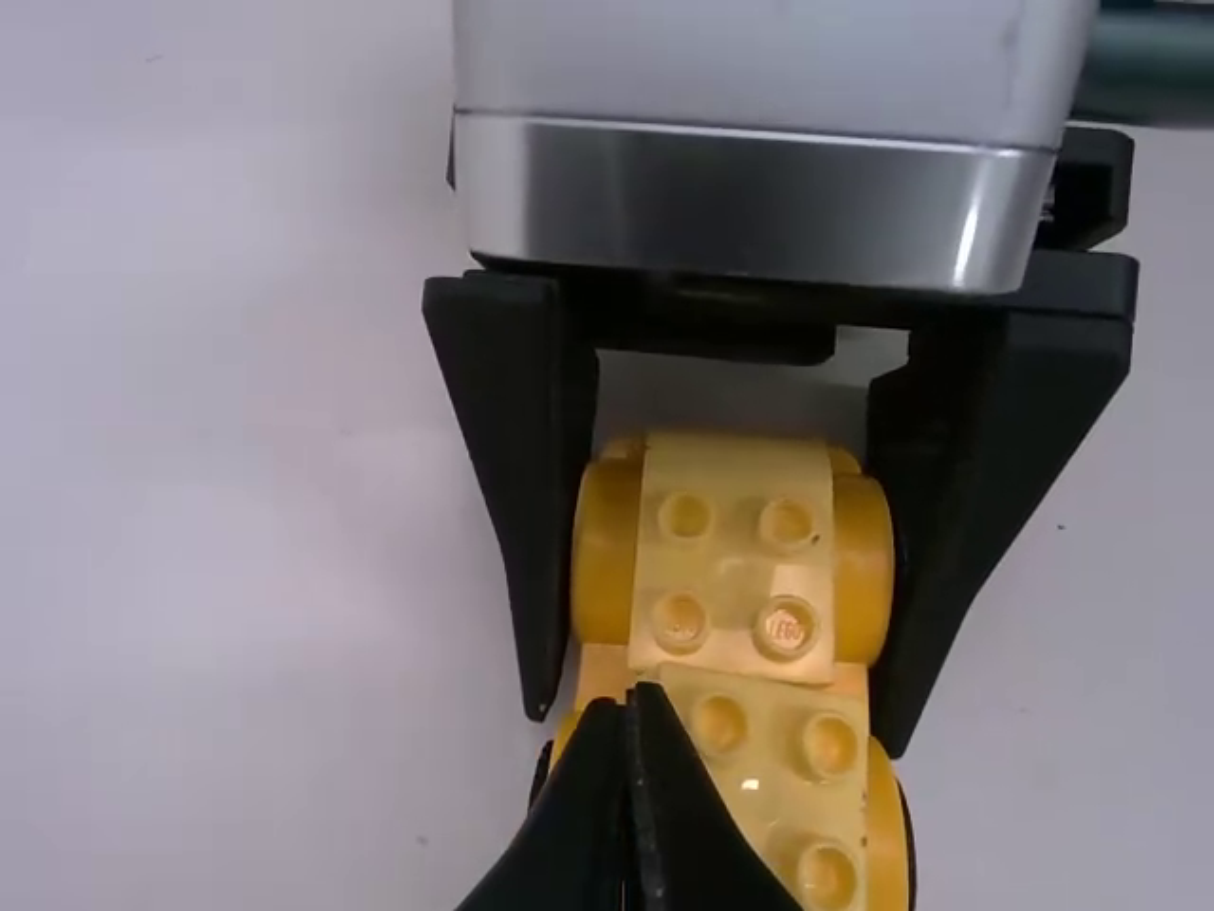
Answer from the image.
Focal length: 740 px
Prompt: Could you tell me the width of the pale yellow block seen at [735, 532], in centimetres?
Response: 3.1 centimetres

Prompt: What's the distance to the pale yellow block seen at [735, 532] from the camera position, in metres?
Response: 0.120 metres

